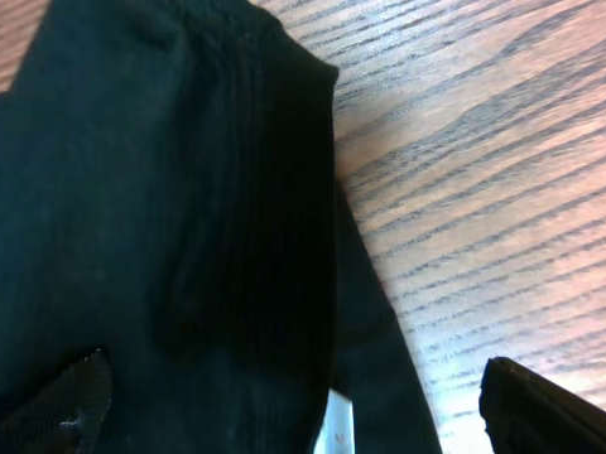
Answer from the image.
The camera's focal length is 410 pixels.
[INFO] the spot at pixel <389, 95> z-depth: 5.3 in
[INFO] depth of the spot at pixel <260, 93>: 5.3 in
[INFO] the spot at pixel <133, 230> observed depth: 5.6 in
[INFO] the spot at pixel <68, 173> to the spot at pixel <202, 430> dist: 4.2 in
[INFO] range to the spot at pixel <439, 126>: 5.4 in
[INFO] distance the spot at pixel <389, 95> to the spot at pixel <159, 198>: 3.3 in
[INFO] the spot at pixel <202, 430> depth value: 6.1 in
